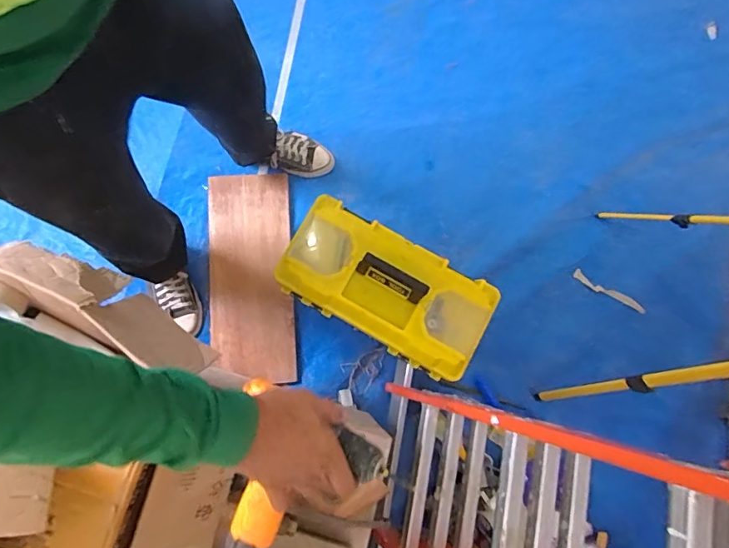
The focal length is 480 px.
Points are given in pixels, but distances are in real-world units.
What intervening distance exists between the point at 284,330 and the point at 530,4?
4.020 feet

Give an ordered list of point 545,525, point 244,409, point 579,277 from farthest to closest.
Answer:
1. point 579,277
2. point 545,525
3. point 244,409

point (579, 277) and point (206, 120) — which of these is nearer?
point (206, 120)

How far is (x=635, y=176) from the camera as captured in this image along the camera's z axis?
4.271 ft

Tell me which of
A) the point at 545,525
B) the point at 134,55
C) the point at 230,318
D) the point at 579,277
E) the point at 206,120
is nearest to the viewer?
the point at 134,55

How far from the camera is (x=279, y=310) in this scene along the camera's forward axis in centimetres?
117.6

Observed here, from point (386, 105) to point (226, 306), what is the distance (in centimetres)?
72.1

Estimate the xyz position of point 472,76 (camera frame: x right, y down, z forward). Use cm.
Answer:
(30.8, -58.2, 140.9)

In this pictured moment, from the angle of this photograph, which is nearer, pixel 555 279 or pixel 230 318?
pixel 230 318

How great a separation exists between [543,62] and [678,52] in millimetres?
358

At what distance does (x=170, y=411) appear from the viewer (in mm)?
370

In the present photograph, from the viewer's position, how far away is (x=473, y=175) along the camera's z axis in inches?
53.50

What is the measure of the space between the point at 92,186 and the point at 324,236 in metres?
0.46

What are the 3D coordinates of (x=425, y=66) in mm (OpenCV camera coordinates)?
(173, -611, 1396)

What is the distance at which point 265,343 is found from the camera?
1154mm

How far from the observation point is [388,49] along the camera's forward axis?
1.38 metres

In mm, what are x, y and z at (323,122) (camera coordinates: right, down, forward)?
(-118, -419, 1295)

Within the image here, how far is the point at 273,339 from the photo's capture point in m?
1.16

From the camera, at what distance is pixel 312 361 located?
1.19 metres

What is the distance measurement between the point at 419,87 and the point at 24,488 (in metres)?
1.29

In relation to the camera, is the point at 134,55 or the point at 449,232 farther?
the point at 449,232

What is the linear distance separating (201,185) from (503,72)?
3.082 feet

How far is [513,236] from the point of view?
130.8cm
